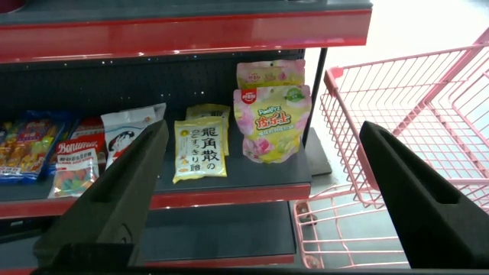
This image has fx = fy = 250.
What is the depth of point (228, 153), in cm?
66.8
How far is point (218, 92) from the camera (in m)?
0.741
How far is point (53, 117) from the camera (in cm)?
72.3
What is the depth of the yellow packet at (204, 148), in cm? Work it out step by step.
Actual size: about 11.8 cm
Endpoints: (176, 151), (221, 147)
Size in pixels = sqrt((221 - 176)^2 + (151 - 147)^2) = 45 px
Distance = focal length * actual size / size in pixels = 250 * 11.8 / 45 = 65.6 cm
